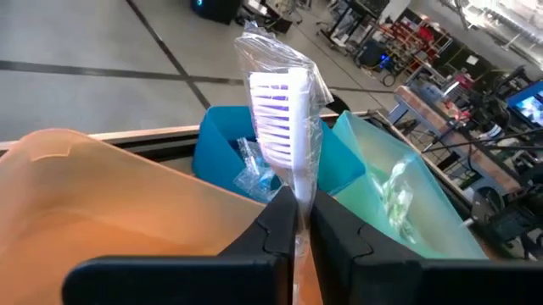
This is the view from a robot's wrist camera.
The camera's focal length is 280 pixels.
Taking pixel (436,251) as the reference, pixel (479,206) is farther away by 23.5 centimetres.
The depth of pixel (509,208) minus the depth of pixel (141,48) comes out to -145.4 centimetres.
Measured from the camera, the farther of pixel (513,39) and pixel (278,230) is pixel (513,39).
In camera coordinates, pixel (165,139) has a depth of 27.3 centimetres.
